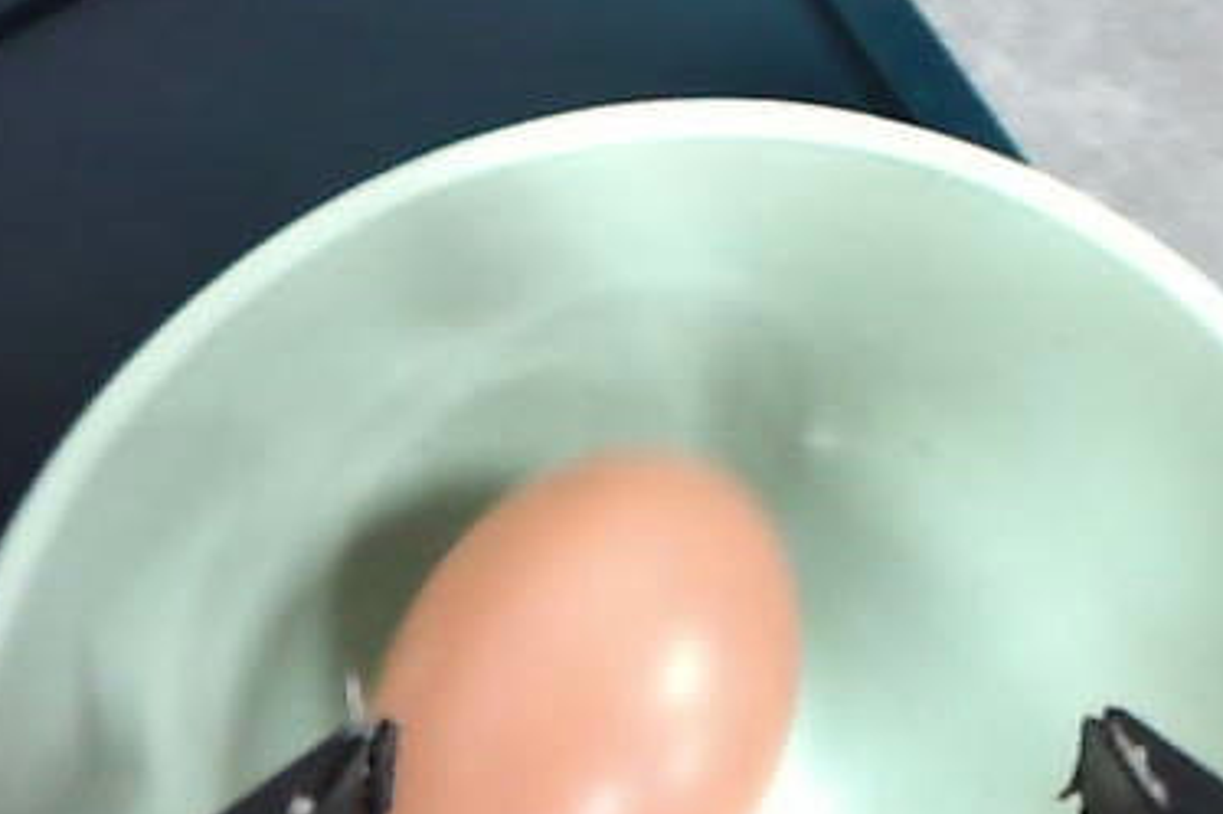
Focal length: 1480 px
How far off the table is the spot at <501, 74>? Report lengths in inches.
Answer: 0.0 in
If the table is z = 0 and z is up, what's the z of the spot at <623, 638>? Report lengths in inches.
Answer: 1.4 in
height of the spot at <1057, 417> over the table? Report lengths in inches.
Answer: 1.5 in
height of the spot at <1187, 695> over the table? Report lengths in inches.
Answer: 1.3 in
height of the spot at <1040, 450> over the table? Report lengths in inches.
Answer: 1.3 in
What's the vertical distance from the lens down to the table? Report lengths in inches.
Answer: 7.6 in
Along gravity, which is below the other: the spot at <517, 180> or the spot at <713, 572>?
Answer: the spot at <713, 572>
